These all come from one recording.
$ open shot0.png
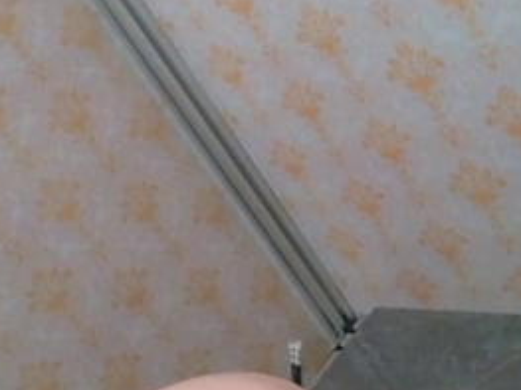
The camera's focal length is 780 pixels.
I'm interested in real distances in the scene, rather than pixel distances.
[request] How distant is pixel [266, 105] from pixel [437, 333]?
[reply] 12.0 inches
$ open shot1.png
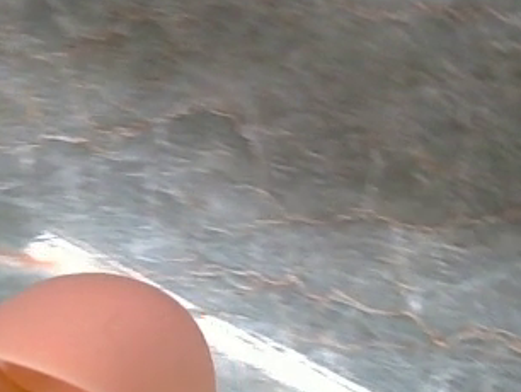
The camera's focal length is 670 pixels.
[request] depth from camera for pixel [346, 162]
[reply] 5.4 inches
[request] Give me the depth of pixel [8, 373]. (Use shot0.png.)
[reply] 29.4 inches
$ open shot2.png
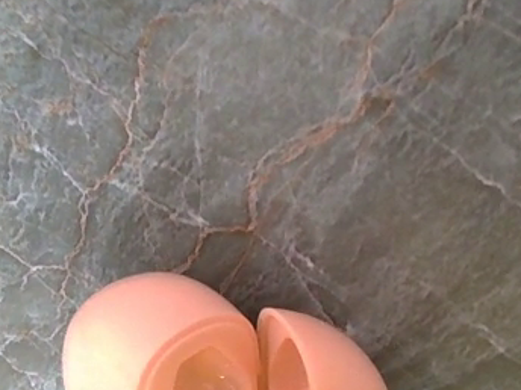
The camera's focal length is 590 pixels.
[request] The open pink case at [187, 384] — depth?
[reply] 3.8 inches
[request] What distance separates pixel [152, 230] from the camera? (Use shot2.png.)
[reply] 4.1 inches
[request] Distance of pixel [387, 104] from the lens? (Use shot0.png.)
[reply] 28.7 inches
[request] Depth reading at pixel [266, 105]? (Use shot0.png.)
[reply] 33.0 inches
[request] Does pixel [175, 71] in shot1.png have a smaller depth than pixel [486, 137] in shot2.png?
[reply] no
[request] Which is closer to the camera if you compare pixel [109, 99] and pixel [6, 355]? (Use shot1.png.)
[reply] pixel [6, 355]
